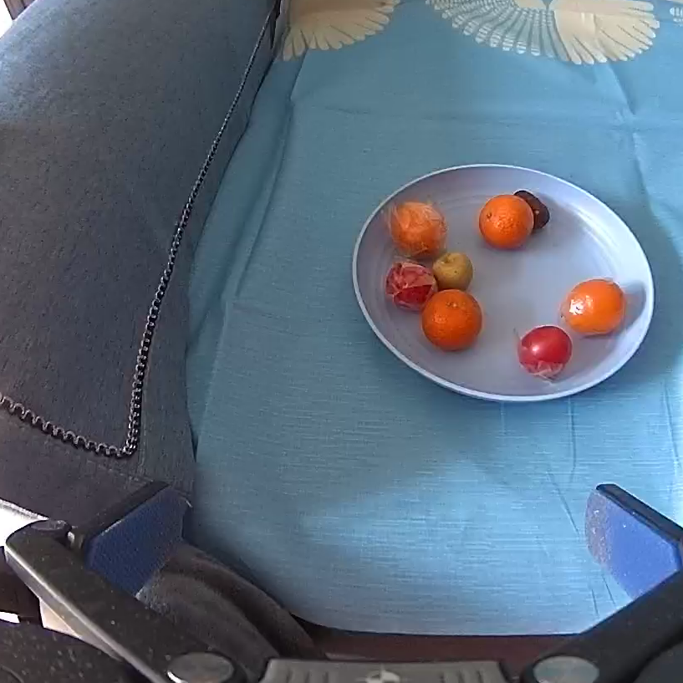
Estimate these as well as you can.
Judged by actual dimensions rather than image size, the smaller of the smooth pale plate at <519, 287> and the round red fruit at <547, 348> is the round red fruit.
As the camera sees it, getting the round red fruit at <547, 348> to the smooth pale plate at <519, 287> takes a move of 0 inches to the left, 2 inches up and 2 inches forward.
